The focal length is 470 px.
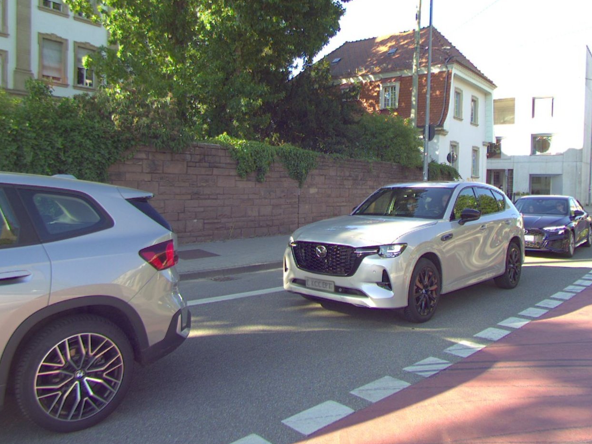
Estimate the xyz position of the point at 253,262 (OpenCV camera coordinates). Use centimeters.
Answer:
(-85, 77, 947)

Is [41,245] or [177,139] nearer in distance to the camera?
[41,245]

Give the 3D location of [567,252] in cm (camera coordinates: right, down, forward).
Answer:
(635, 67, 1120)

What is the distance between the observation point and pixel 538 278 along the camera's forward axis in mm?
8301

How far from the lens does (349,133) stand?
17.5 m

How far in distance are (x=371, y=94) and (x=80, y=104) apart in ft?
68.7

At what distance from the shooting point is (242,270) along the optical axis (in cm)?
922

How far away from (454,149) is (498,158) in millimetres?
22990

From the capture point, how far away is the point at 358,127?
17833 mm

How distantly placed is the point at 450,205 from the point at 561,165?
4200 centimetres

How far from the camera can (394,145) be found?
19.5 meters

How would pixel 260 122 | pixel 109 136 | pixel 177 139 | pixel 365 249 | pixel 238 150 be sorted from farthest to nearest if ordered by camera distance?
pixel 260 122, pixel 238 150, pixel 177 139, pixel 109 136, pixel 365 249

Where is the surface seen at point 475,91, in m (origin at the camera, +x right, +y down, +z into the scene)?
(11.30, -7.88, 29.49)

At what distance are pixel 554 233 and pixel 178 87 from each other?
10.7 m

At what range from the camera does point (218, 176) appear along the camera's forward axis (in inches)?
475

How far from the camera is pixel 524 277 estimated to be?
8441 millimetres

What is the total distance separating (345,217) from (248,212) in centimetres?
679

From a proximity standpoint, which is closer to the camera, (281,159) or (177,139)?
(177,139)

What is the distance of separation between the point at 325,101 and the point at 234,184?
321 inches

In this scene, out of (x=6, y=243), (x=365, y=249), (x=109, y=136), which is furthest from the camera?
(x=109, y=136)

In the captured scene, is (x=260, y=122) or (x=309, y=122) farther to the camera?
(x=309, y=122)

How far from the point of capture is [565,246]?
10.8 m

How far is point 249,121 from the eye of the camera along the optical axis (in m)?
15.9
